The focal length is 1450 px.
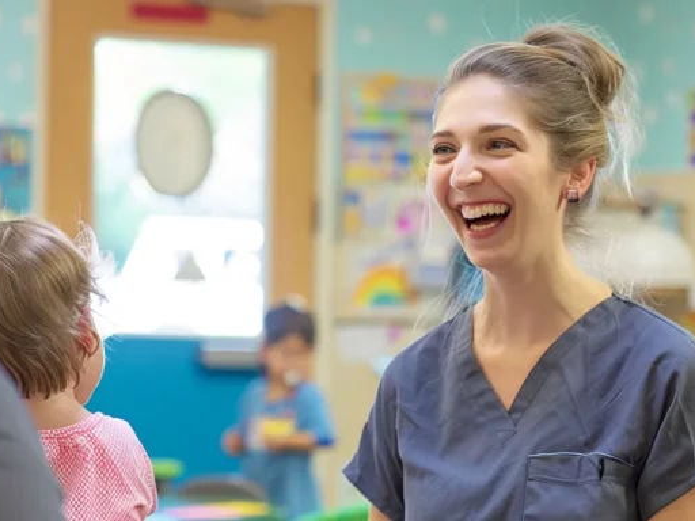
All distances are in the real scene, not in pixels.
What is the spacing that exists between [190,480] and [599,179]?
2758 millimetres

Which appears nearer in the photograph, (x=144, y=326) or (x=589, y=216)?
(x=589, y=216)

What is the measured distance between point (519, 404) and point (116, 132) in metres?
3.86

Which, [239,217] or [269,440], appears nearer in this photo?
[269,440]

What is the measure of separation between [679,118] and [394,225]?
127 centimetres

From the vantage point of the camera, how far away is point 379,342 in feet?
19.0

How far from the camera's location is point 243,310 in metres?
5.50

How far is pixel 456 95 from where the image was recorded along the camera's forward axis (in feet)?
5.73

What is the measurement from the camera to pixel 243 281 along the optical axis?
217 inches

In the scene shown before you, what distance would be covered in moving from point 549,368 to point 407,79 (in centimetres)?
425

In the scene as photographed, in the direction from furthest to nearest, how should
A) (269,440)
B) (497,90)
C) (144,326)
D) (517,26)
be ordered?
(144,326), (269,440), (517,26), (497,90)

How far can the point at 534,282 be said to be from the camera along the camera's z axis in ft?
5.66

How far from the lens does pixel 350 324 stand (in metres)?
5.76

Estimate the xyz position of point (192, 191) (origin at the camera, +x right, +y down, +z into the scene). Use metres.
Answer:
(-0.58, -0.26, 5.42)

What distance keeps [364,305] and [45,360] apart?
4.32 metres

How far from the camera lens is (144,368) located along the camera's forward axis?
532 cm

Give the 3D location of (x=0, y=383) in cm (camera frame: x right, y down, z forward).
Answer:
(-20, 7, 83)

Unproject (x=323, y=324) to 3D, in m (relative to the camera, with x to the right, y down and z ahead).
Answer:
(-0.09, 0.25, 5.72)

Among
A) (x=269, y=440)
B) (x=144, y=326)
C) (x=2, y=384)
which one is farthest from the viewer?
(x=144, y=326)

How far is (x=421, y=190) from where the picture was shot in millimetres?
5838

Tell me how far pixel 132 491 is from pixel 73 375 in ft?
0.45

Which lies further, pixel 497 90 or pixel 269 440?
pixel 269 440

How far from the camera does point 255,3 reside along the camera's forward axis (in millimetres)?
5529
